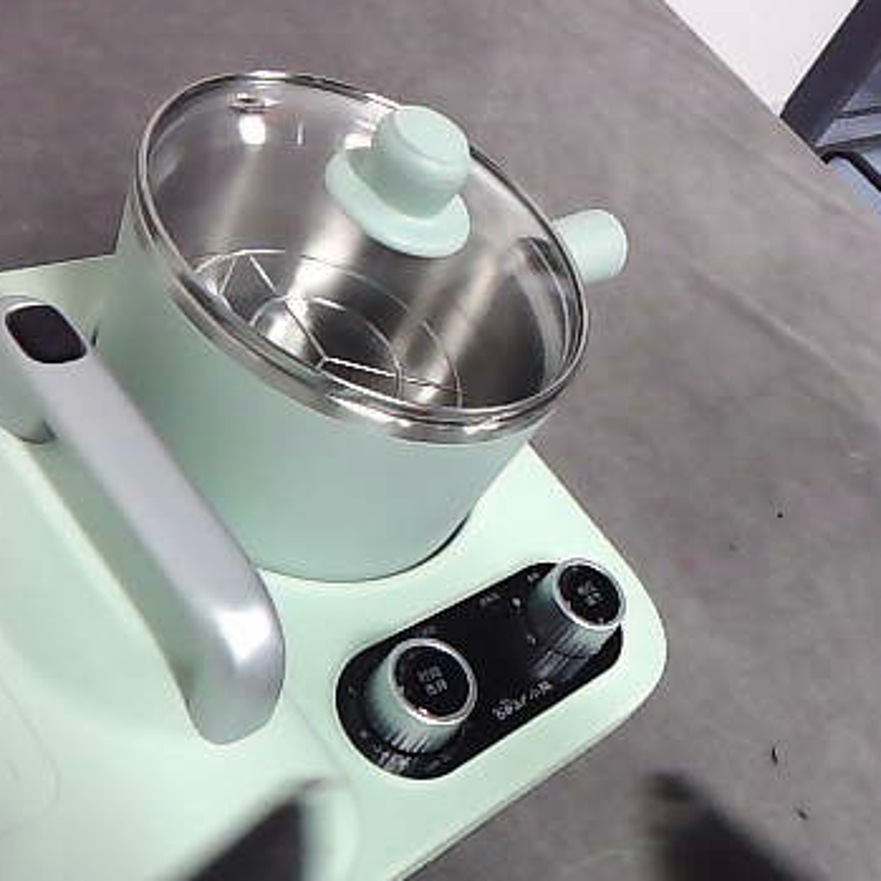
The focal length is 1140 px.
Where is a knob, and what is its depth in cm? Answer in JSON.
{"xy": [425, 687], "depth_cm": 36.9}
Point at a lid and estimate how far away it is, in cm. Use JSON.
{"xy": [334, 236], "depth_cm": 38.0}
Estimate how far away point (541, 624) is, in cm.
42.3
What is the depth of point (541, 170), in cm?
74.6
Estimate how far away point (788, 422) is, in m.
0.70
